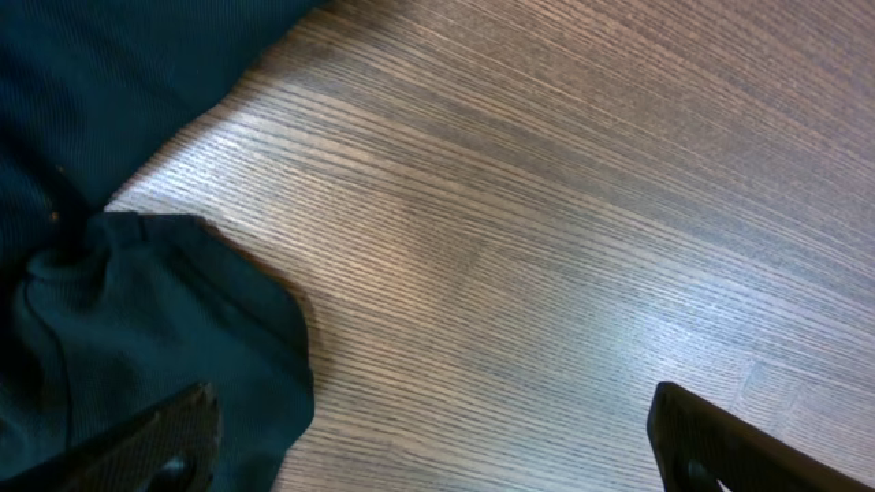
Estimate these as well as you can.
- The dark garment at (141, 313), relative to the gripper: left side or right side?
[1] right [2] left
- 2
